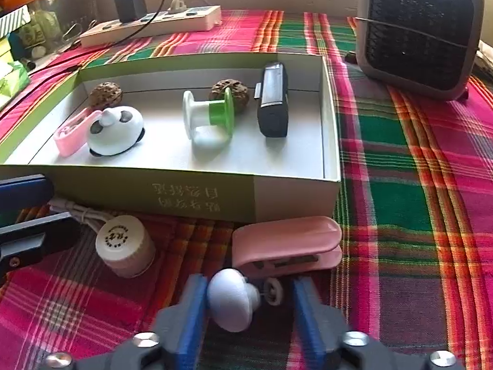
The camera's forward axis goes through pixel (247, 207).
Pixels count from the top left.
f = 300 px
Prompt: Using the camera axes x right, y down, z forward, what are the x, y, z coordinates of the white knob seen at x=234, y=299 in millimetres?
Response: [-5, 34, 106]

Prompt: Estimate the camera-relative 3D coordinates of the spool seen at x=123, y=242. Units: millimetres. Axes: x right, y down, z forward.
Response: [-58, 16, 132]

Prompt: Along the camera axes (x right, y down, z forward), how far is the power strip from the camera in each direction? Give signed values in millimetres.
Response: [-78, -281, 376]

